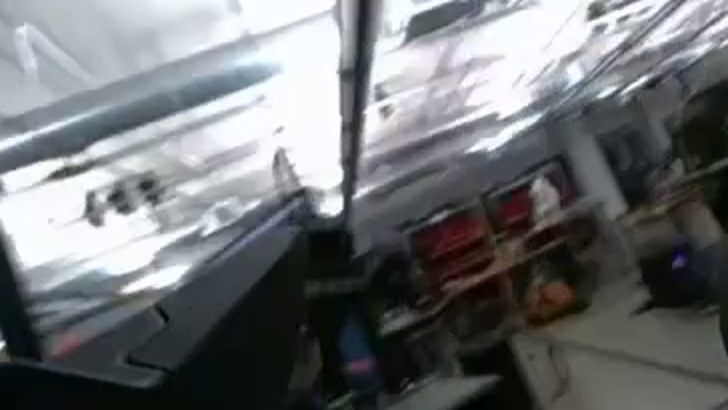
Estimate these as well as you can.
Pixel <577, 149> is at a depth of 200.8 in.
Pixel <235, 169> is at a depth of 204.1 in.
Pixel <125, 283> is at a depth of 210.7 in.
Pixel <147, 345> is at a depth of 2.8 in.
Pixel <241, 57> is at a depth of 161.5 in.
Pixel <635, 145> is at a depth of 194.6 in.
